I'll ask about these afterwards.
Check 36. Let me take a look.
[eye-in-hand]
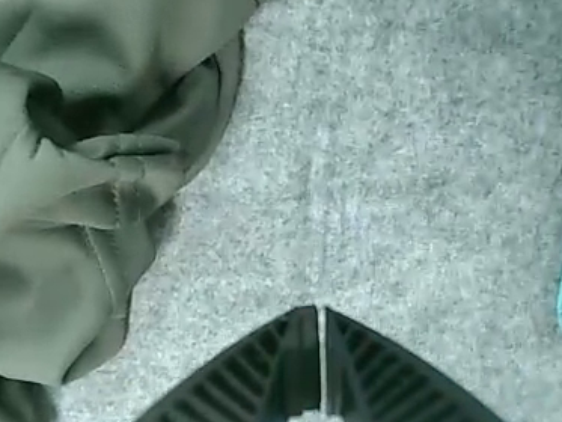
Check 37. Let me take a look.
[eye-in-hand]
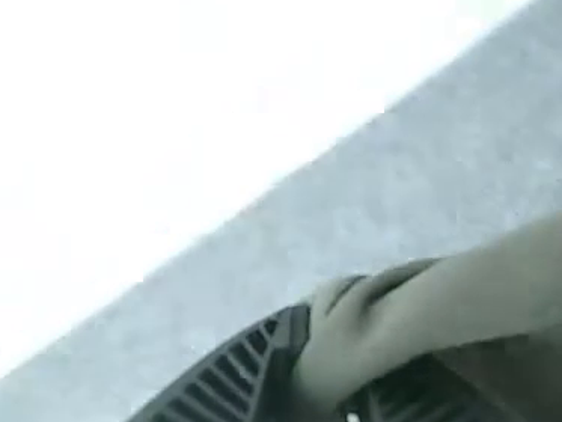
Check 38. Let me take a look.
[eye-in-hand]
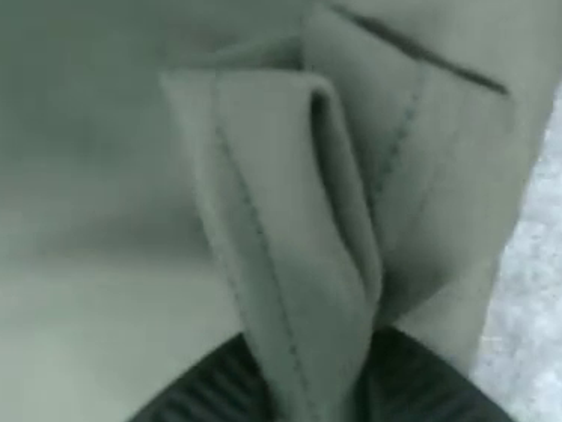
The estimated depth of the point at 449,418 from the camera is 11 centimetres.
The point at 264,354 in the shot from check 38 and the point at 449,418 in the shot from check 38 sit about 4 centimetres from each other.
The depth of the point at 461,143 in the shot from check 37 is 42 centimetres.
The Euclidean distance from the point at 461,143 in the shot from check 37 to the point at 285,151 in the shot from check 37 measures 17 centimetres.
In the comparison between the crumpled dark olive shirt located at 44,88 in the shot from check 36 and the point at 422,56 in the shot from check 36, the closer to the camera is the crumpled dark olive shirt located at 44,88 in the shot from check 36.
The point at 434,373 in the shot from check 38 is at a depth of 12 centimetres.
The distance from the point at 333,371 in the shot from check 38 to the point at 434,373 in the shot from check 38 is 2 centimetres.
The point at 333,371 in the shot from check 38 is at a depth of 13 centimetres.
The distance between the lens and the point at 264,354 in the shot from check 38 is 13 centimetres.
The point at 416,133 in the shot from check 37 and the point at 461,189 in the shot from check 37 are 5 centimetres apart.
